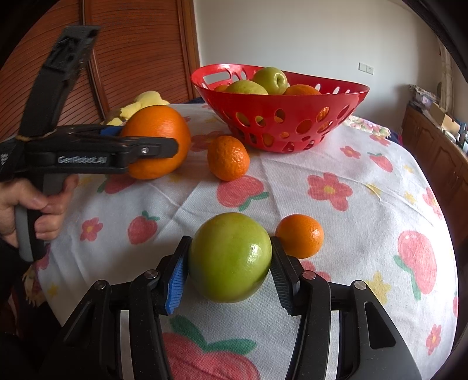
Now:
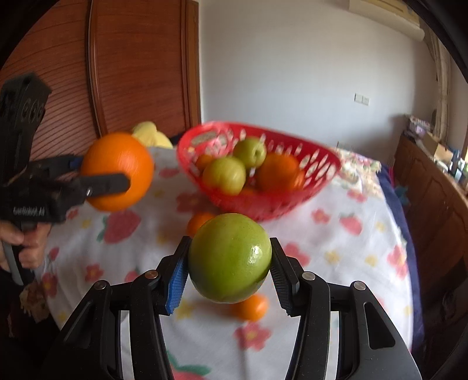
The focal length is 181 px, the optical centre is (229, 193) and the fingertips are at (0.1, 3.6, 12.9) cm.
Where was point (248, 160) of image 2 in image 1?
[270, 85]
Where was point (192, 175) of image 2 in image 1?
[210, 102]
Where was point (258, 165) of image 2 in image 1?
[281, 92]
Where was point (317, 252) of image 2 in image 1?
[356, 183]
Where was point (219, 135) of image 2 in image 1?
[233, 76]
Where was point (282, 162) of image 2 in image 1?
[306, 89]
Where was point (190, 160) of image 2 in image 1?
[206, 90]
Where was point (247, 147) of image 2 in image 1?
[268, 72]
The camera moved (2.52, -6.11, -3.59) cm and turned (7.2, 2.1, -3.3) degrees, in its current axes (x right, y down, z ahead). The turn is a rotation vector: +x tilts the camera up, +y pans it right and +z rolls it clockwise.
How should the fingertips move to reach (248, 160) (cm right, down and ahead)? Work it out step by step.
Same point in image 1: (270, 85)
Lens distortion: too large to triangulate
Depth by eye ≈ 25.0 cm
Right of the camera ≈ 2.7 cm
Down from the camera ≈ -4.7 cm
Offset = (right, down, depth) - fingertips = (2.7, -4.7, 25.0) - (0.1, 3.6, 12.9) = (2.6, -8.3, 12.1) cm
Between the fingers? no
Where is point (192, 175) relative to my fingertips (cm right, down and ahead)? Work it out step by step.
Same point in image 1: (210, 102)
Lens distortion: too large to triangulate
Depth by eye ≈ 21.7 cm
Right of the camera = (x - centre x) * depth / focal length = (192 - 229) * 21.7 / 181 = -4.4 cm
Down from the camera = (y - centre y) * depth / focal length = (175 - 193) * 21.7 / 181 = -2.2 cm
Offset = (right, down, depth) - fingertips = (-4.4, -2.2, 21.7) - (0.1, 3.6, 12.9) = (-4.5, -5.8, 8.8) cm
Between the fingers? no
